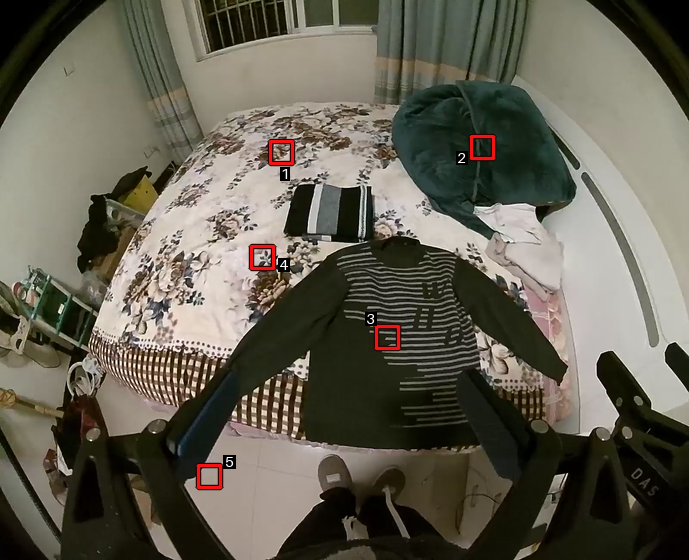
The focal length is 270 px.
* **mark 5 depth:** 0.944 m
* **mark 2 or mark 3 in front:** Mark 3
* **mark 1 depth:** 1.099 m
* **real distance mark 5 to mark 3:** 1.163 m
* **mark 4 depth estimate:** 0.818 m
